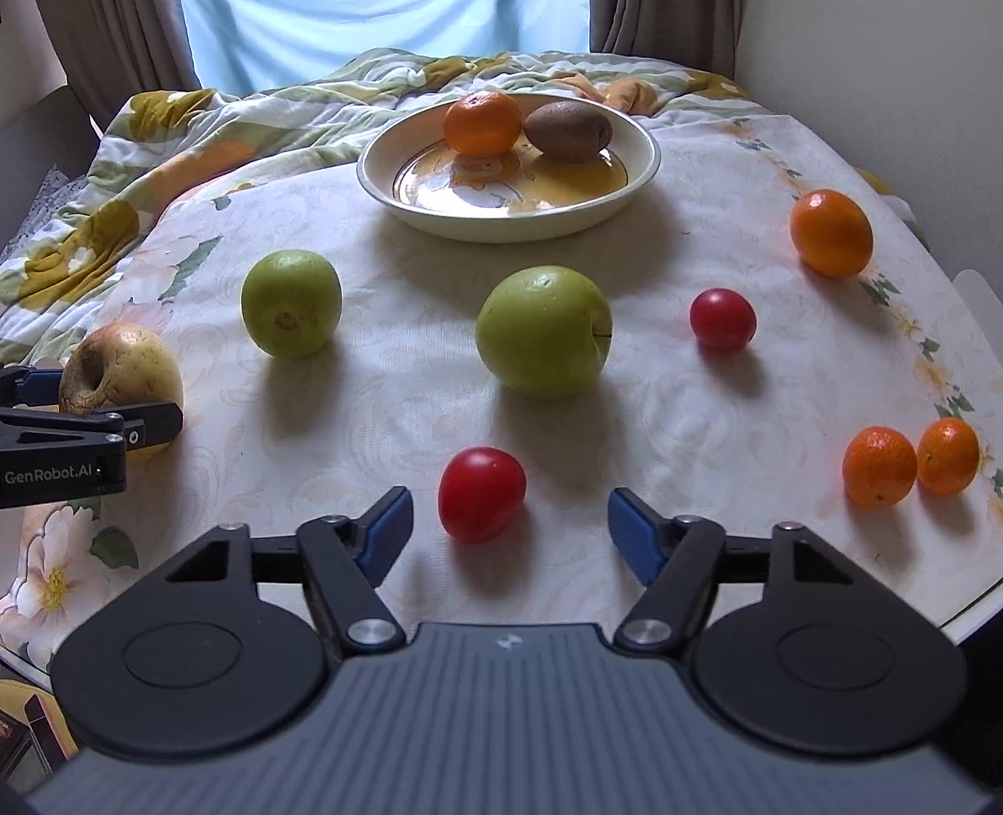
The red tomato near (482, 488) vs the kiwi: smaller in real life is the red tomato.
Sliding the kiwi over to the red tomato near (482, 488) would move it in the image in this vertical direction: down.
In terms of distance from the viewer, the kiwi is, compared with the red tomato near (482, 488), farther.
To reach the kiwi, the bowl near (412, 134) would have to move horizontally in the image, toward the right.
Distance to the camera of the red tomato near (482, 488), compared with the bowl near (412, 134): closer.
Sliding the red tomato near (482, 488) over to the bowl near (412, 134) would move it in the image in this vertical direction: up.
